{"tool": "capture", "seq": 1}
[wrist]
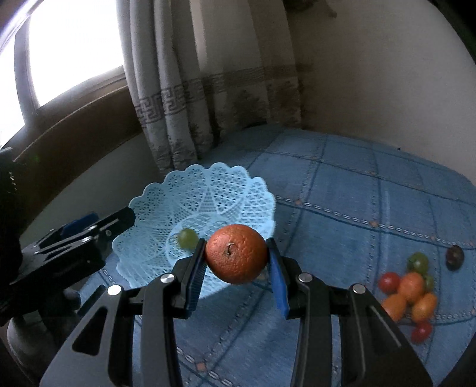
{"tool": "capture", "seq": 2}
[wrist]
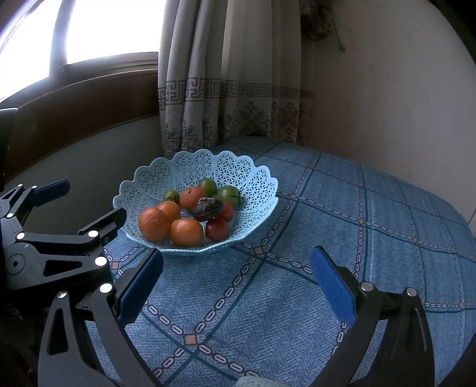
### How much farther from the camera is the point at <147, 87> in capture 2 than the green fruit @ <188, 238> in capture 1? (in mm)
95

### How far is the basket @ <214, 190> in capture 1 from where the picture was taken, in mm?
293

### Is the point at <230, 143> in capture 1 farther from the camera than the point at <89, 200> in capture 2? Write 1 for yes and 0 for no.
1

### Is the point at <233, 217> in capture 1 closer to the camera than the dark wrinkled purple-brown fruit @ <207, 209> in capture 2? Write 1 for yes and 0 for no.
0

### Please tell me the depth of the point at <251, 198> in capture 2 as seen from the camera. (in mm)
267

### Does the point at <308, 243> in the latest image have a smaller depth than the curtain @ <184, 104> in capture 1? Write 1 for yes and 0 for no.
1

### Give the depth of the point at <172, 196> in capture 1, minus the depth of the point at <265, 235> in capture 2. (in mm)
60

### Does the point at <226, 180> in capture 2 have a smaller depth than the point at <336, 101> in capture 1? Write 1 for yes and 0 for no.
1

